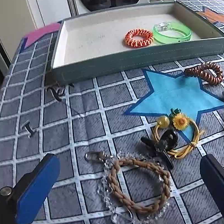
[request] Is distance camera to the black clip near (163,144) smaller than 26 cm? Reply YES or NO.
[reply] YES.
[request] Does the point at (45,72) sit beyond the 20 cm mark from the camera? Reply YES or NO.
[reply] YES.
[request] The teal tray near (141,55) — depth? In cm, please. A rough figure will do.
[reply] 23 cm.
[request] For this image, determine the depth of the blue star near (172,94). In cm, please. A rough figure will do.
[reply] About 21 cm from the camera.
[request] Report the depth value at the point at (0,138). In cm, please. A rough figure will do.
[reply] That's 21 cm.
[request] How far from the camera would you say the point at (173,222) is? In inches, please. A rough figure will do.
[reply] 5 in from the camera.
